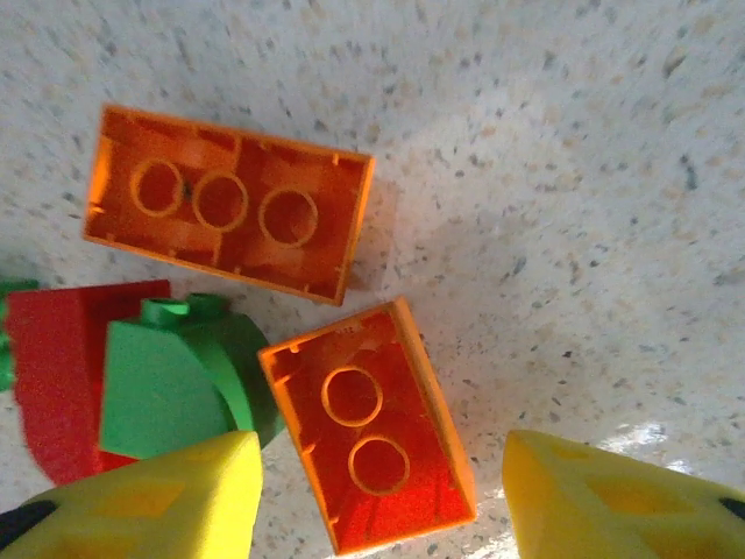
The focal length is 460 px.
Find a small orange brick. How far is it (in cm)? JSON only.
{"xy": [367, 440], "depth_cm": 9.6}
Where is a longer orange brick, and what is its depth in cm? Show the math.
Position in the image: (227, 204)
Edges: (212, 272), (240, 130)
Size in pixels = sqrt((240 - 212)^2 + (272 - 130)^2) = 145 px
Real size ≈ 3.1 cm
Depth = focal length * real size / size in pixels = 460 * 3.1 / 145 = 9.8 cm
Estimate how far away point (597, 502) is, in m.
0.062
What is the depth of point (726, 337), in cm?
10.3
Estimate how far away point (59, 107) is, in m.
0.130
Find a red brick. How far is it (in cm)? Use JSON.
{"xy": [58, 384], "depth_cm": 9.8}
